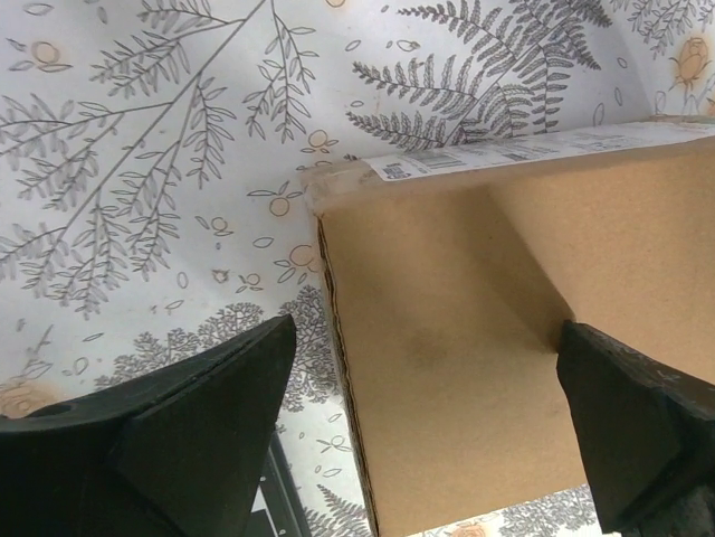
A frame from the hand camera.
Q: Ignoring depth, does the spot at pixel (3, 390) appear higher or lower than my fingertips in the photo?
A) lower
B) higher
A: A)
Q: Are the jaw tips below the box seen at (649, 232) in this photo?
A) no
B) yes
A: B)
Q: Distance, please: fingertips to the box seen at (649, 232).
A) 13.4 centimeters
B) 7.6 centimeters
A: B)
